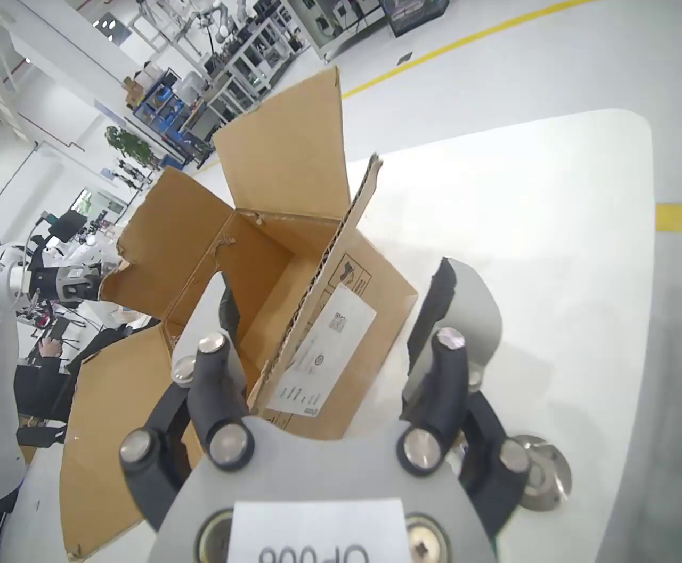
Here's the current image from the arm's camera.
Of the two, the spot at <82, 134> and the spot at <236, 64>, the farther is the spot at <82, 134>.
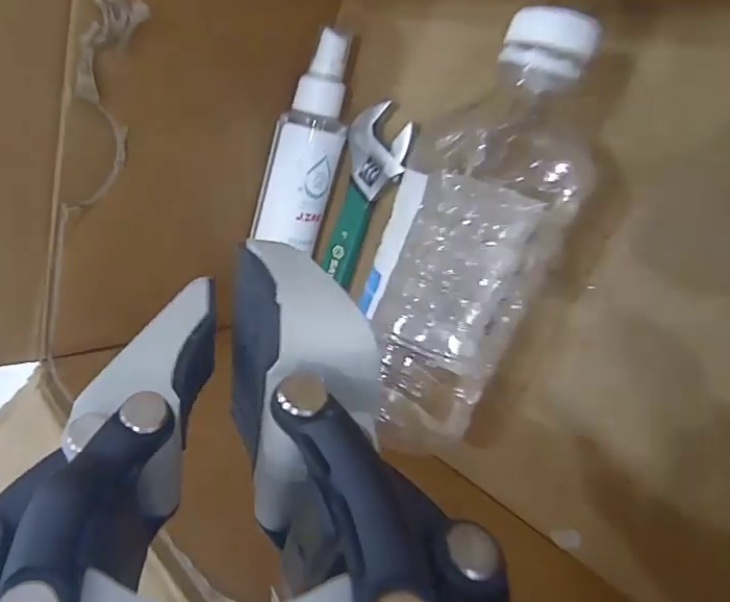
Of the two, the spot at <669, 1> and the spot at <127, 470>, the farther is the spot at <669, 1>.
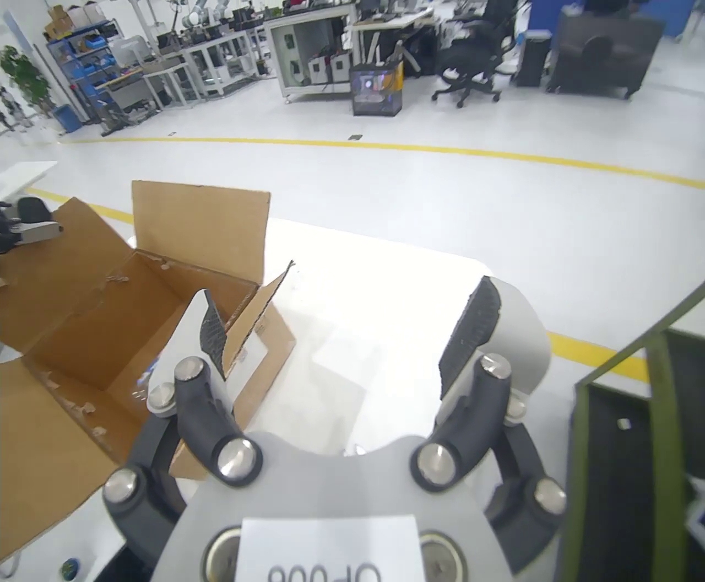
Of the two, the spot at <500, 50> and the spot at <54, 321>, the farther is the spot at <500, 50>.
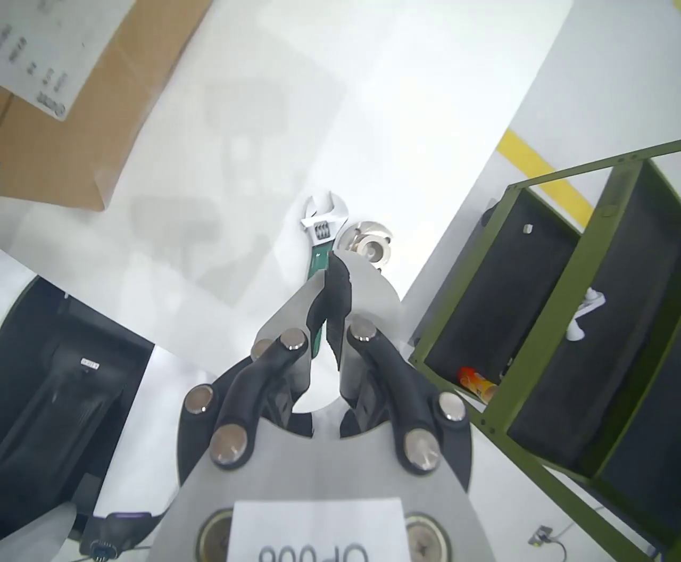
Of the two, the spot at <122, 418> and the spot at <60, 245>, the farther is the spot at <122, 418>.
